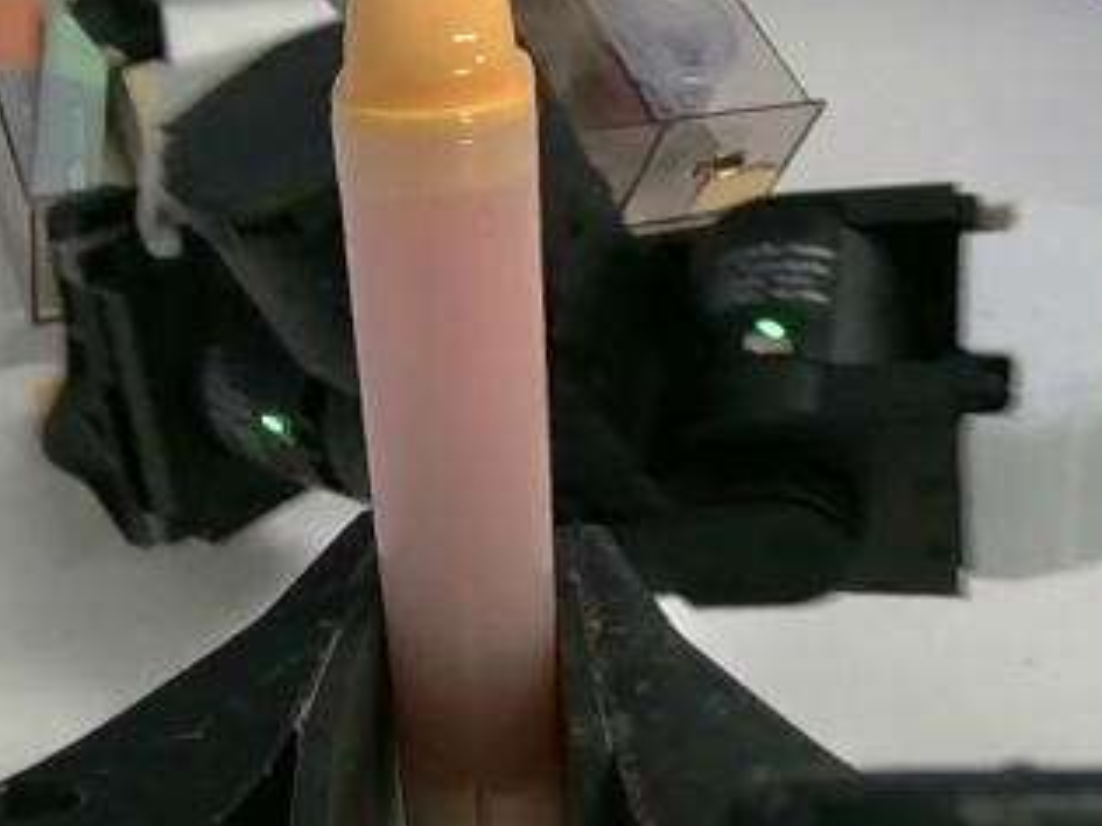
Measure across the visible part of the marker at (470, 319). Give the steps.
Actual size ≈ 1.4 cm
Edge pixels: (354, 324), (543, 316)
Size in the image = √((543 - 354)² + (324 - 316)²) = 189 px
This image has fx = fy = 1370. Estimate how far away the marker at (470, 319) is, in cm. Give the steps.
Depth = focal length · actual size / size in the image = 1370 · 1.4 / 189 = 10.1 cm
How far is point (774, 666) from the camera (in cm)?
47.7
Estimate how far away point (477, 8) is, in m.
0.09
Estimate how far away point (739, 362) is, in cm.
26.0
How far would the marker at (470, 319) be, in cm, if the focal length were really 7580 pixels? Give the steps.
Depth = focal length · actual size / size in the image = 7580 · 1.4 / 189 = 56.1 cm
